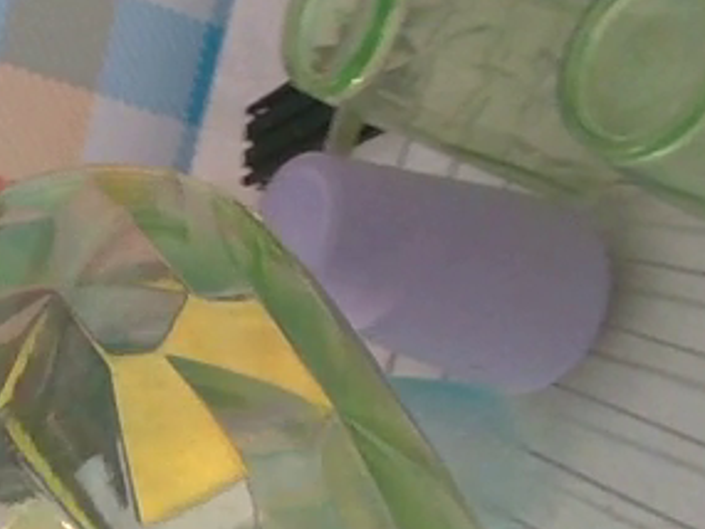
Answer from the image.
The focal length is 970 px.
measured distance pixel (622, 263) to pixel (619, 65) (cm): 14.4
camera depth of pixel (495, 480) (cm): 47.1
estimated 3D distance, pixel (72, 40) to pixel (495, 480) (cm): 51.0
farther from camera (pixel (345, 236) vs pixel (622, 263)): pixel (622, 263)
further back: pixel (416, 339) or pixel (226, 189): pixel (226, 189)
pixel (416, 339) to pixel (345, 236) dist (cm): 5.9
